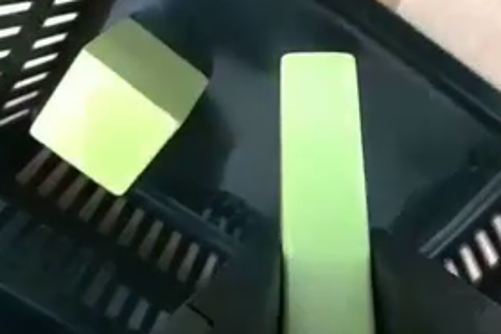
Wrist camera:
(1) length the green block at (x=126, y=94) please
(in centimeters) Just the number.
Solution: 4.1
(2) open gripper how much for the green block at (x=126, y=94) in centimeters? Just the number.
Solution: 2.9
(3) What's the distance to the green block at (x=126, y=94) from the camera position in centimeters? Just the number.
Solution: 14.3
